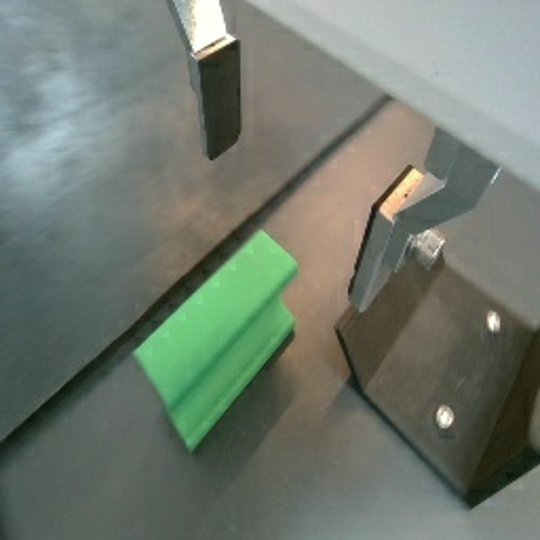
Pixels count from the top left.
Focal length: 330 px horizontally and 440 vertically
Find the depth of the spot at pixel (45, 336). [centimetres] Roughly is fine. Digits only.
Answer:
22
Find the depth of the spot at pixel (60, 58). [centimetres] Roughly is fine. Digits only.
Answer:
24
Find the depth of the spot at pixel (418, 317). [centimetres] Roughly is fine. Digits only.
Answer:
25
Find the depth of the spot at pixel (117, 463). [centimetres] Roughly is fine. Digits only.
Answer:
21
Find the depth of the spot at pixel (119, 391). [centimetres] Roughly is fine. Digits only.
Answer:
24
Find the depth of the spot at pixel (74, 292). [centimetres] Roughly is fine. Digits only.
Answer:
24
